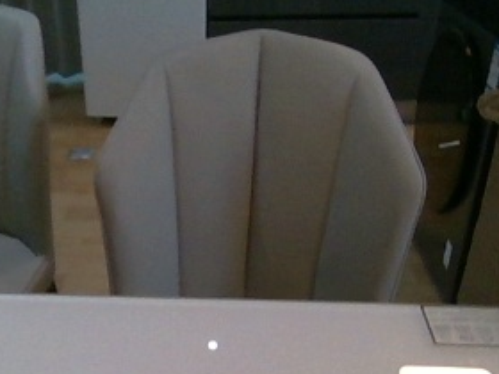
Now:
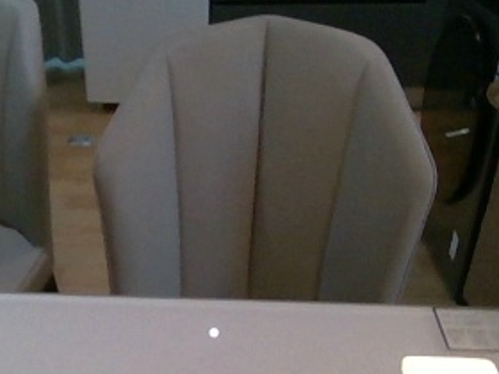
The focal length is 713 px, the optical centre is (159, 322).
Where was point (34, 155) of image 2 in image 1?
[36, 166]
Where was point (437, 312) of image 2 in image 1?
[425, 310]
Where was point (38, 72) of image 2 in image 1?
[39, 86]
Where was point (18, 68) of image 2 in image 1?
[21, 83]
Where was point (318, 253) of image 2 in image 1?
[312, 259]
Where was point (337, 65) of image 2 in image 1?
[329, 77]
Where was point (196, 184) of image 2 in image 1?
[194, 192]
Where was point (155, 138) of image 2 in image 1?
[154, 148]
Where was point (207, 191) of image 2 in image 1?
[205, 199]
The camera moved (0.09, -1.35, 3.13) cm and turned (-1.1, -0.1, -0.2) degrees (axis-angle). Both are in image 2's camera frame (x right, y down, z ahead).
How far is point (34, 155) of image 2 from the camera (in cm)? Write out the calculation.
Match in image 1: (36, 166)
Lens distortion: small
Corrected for the turn = (36, 166) rotated by (1.1, 0.1, 0.2) degrees = (37, 151)
Disparity in y = 151 − 155 = -4 px, too small to triangulate
Depth by eye ≈ 131.3 cm
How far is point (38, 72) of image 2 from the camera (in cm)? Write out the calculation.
Match in image 1: (39, 86)
Lens distortion: small
Corrected for the turn = (39, 86) rotated by (1.1, 0.1, 0.2) degrees = (40, 70)
Disparity in x = 40 − 38 = 2 px, too small to triangulate
Depth by eye ≈ 125.0 cm
